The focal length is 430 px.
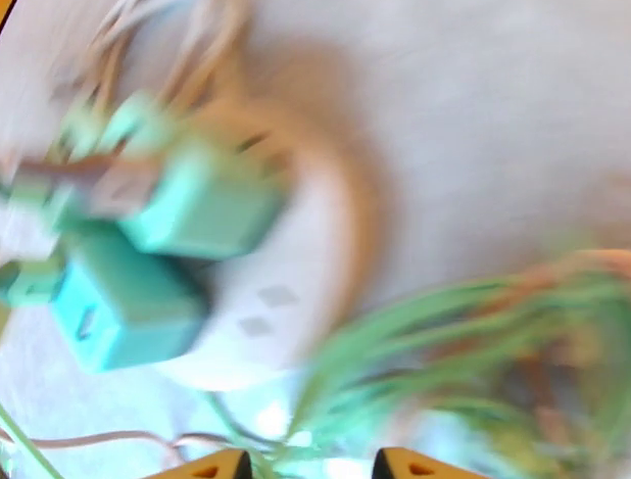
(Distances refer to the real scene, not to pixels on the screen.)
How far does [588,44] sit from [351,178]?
106 millimetres

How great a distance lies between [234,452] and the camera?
0.081 m

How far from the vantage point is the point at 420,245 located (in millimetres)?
144

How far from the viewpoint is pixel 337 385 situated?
5.97 inches

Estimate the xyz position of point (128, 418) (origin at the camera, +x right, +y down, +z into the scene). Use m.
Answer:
(-0.099, 0.094, 0.197)

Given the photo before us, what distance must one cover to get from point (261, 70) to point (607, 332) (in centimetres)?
16.9

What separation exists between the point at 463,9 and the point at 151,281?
0.147 meters

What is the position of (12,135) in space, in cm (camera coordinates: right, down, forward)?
(-24.8, -8.5, 27.6)

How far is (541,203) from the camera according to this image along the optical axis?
127 millimetres

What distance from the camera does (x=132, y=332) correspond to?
0.110 m

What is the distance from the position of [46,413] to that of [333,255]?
245 mm

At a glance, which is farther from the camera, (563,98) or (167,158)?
(563,98)

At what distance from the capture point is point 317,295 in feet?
0.437

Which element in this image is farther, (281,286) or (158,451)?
(158,451)

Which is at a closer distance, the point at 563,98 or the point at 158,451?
the point at 563,98

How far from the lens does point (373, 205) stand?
0.497 feet

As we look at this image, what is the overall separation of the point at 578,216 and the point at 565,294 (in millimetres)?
26

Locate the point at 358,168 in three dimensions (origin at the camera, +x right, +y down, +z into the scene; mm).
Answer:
(16, -26, 154)

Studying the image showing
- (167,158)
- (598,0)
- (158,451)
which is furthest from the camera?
(158,451)

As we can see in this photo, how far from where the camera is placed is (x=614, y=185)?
116 millimetres

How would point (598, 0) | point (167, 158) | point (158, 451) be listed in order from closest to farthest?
1. point (167, 158)
2. point (598, 0)
3. point (158, 451)

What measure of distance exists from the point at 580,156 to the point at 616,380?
7.6cm

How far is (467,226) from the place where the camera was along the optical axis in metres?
0.137
